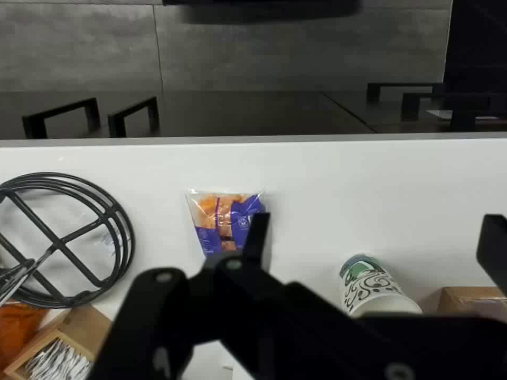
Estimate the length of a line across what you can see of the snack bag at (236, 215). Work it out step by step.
Actual span ≈ 8.7 cm
Opposite edges: (193, 226), (266, 209)
Span in the image = sqrt((266 - 193)^2 + (226 - 209)^2) = 75 px
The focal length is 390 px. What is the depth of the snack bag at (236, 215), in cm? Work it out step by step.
Distance from the camera = focal length * actual span / span in the image = 390 * 8.7 / 75 = 45.2 cm
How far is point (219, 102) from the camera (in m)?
1.045
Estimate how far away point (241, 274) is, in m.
0.109
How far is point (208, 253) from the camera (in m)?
0.460
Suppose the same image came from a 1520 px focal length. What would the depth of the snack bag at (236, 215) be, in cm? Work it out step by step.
Distance from the camera = focal length * actual span / span in the image = 1520 * 8.7 / 75 = 176.3 cm
